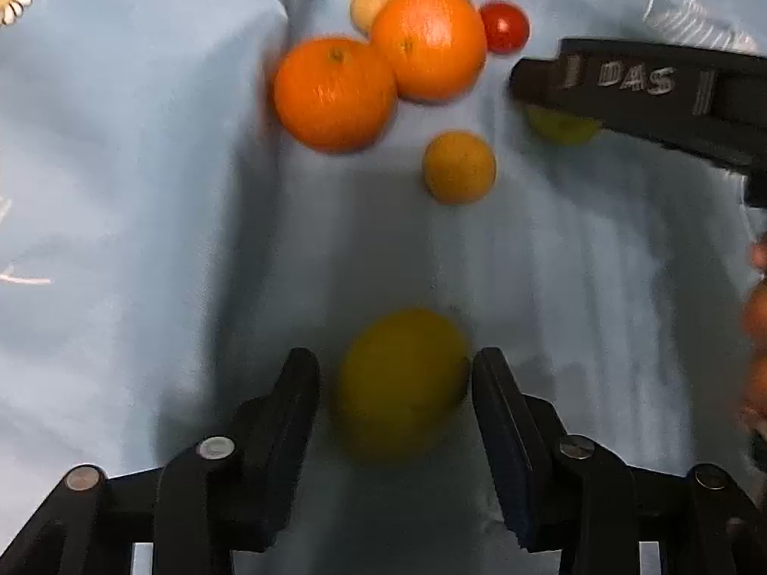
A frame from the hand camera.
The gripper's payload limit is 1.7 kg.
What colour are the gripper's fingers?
Black.
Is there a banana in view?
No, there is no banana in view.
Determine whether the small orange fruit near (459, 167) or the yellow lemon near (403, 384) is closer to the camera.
The yellow lemon
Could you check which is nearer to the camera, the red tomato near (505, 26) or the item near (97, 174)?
The item near (97, 174)
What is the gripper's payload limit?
1.7 kg.
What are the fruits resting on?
They are resting on a light blue cloth.
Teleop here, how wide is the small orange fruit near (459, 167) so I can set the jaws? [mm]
About 26 mm
